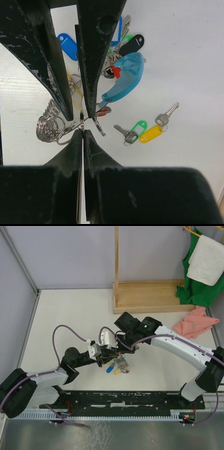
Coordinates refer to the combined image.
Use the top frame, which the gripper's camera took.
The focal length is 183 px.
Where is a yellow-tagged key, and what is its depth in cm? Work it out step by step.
Pixel: (151, 132)
Edge pixels: (139, 141), (161, 127)
Size in the image = √((161 - 139)² + (141 - 127)²) = 26 px
True size ≈ 4.9 cm
Distance = focal length × true size / size in the image = 183 × 4.9 / 26 = 34.5 cm
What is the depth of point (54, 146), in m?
0.345
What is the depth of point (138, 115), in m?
0.334
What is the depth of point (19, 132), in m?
0.329
